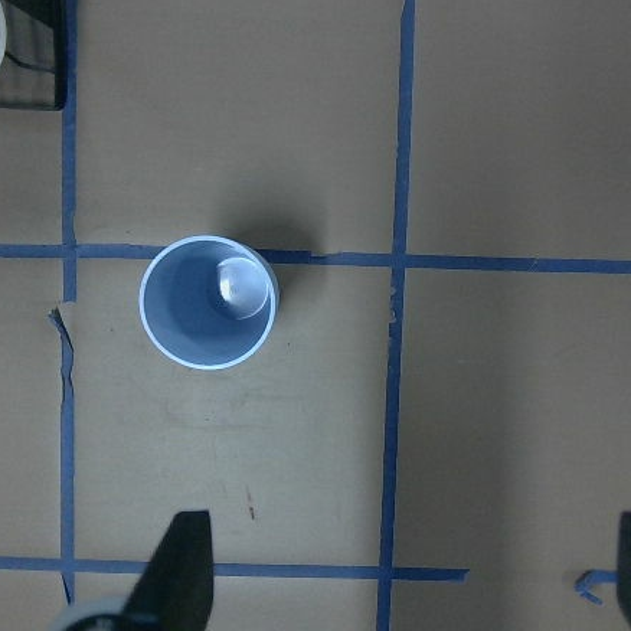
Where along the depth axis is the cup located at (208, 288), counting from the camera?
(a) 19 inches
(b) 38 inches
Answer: (a) 19 inches
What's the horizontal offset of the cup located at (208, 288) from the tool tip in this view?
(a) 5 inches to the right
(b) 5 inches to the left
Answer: (b) 5 inches to the left
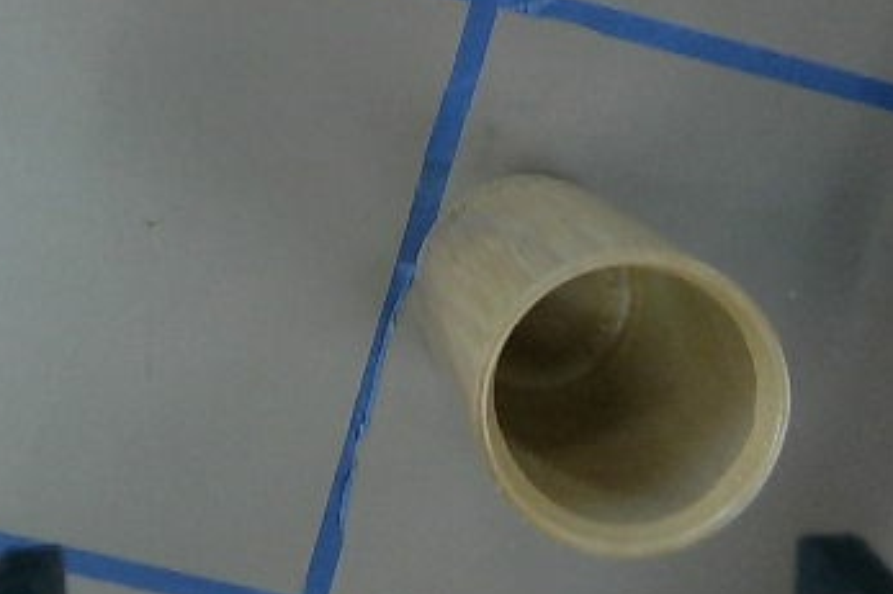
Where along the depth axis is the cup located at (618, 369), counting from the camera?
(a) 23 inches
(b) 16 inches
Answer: (b) 16 inches
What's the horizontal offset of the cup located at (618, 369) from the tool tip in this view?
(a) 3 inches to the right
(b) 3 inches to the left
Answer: (a) 3 inches to the right
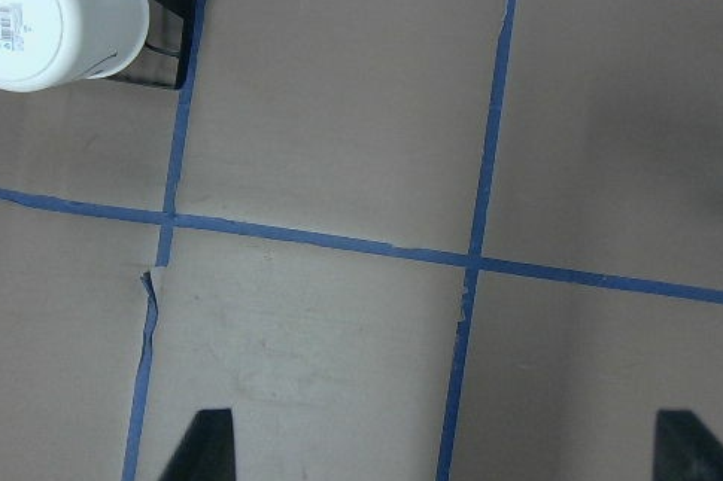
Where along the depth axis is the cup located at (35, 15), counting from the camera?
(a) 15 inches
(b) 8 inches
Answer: (a) 15 inches
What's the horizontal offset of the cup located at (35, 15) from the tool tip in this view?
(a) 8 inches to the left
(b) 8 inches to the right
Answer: (a) 8 inches to the left
